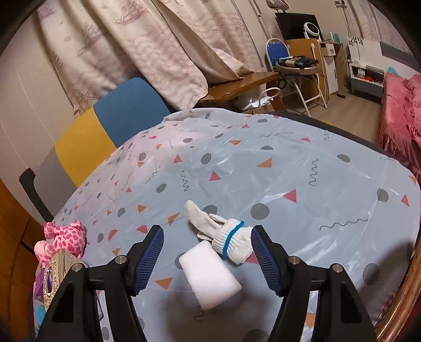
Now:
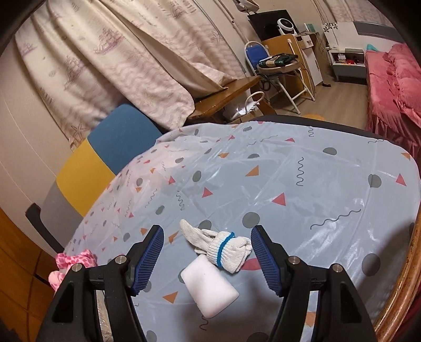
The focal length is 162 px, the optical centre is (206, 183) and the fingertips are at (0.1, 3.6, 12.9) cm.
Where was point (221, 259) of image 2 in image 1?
[228, 247]
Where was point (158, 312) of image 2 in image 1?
[148, 298]
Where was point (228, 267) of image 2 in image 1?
[234, 257]
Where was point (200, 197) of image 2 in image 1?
[206, 180]
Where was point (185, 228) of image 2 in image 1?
[191, 210]
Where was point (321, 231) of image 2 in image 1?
[330, 233]
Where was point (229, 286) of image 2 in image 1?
[232, 278]
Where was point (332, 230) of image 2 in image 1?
[340, 234]
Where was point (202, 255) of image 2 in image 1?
[205, 241]
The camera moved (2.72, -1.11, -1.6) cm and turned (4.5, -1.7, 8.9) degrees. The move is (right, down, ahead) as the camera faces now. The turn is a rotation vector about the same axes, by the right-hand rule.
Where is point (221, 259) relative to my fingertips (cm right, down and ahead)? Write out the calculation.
Same point in image 1: (228, 247)
Lens distortion: small
With the camera's turn undone = (228, 247) rotated by (-4.5, 1.7, -8.9) degrees = (245, 258)
Shift in x = 245 - 221 = 24 px
Pixels from centre = 245 - 206 = 39 px
Depth = (focal length × move right - pixels from centre × move ahead) / shift = (162 × 2.72 - 39 × (-1.6)) / 24 = (440.64 - (-62.4)) / 24 = 503.04 / 24 = 21.0 cm
Right of the camera ≈ 2.0 cm
Down from the camera ≈ 10.6 cm
From the fingertips = (right, down, depth) - fingertips = (2.0, 10.6, 21.0) - (0.1, 3.6, 12.9) = (1.9, 7.0, 8.1) cm
Between the fingers? no
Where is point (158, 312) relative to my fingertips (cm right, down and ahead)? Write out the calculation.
Same point in image 1: (148, 298)
Lens distortion: too large to triangulate
Estimated depth ≈ 21.3 cm
Right of the camera ≈ -8.8 cm
Down from the camera ≈ 23.3 cm
From the fingertips = (right, down, depth) - fingertips = (-8.8, 23.3, 21.3) - (0.1, 3.6, 12.9) = (-8.9, 19.7, 8.4) cm
Between the fingers? no
